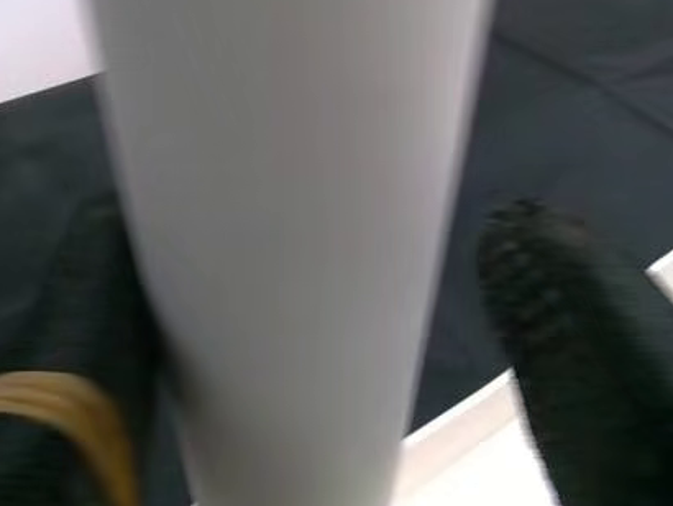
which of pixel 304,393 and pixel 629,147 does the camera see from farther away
pixel 629,147

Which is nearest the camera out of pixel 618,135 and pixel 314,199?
pixel 314,199

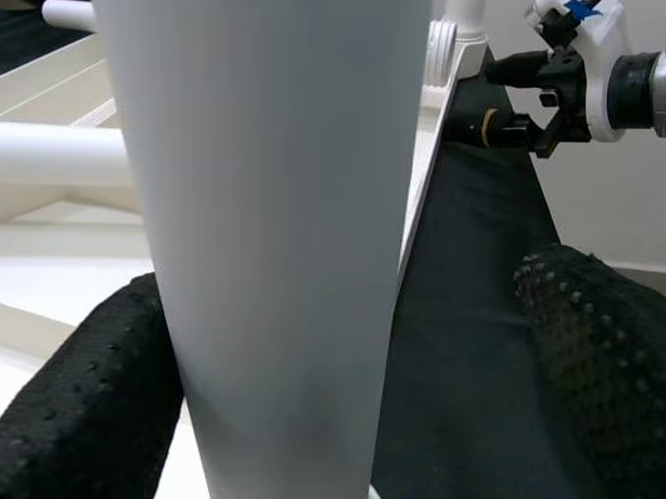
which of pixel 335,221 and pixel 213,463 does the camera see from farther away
pixel 213,463

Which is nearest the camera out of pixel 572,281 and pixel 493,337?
pixel 572,281

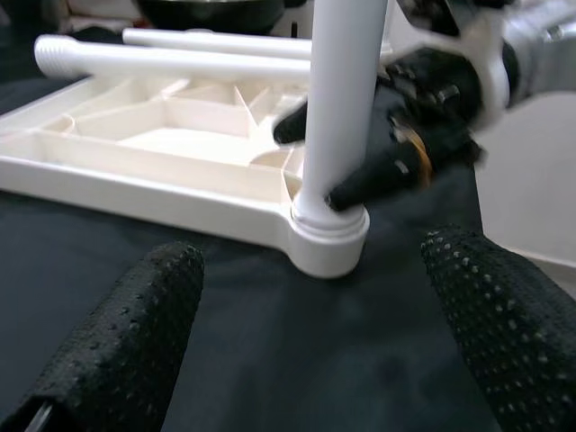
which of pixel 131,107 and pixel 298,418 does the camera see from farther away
pixel 131,107

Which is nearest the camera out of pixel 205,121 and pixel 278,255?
pixel 278,255

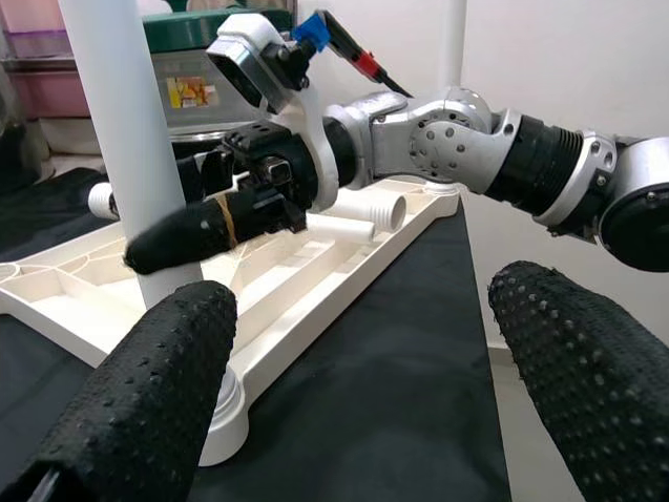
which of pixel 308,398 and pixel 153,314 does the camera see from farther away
pixel 308,398

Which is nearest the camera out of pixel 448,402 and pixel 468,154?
pixel 468,154

